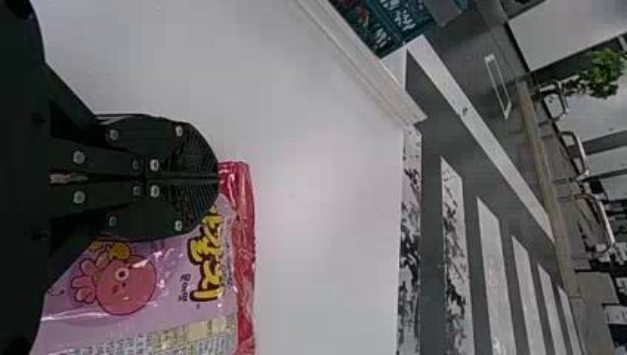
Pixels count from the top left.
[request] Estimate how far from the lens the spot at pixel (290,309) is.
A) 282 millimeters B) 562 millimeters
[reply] A)
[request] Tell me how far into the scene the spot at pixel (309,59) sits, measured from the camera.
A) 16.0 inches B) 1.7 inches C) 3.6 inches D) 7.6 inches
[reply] A)
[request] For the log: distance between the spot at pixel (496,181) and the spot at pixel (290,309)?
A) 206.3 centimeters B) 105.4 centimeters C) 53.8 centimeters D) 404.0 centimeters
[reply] D)
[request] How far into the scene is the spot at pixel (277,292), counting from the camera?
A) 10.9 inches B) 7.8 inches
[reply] A)
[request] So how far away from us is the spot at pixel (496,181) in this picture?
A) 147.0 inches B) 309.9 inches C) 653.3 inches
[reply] A)
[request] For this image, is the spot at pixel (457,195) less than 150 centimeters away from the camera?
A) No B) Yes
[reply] A)
